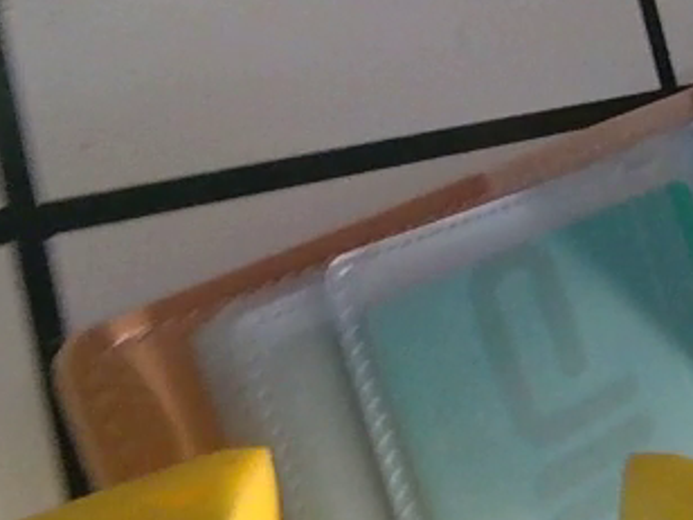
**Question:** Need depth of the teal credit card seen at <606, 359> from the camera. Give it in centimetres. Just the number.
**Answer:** 12.0

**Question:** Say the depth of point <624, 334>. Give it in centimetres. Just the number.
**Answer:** 12.1

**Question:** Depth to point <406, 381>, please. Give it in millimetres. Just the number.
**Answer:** 109

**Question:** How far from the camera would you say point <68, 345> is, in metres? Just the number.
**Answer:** 0.102

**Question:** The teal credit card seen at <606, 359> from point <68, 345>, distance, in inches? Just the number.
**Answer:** 2.7

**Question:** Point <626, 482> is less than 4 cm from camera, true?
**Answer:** No

